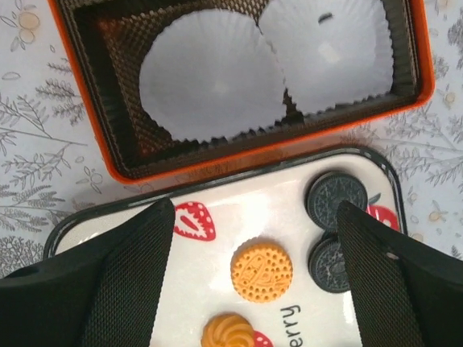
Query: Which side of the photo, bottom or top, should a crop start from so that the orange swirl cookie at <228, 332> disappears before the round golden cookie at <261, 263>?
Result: Bottom.
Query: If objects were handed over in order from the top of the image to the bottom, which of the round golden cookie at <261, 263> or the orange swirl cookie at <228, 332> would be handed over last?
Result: The orange swirl cookie.
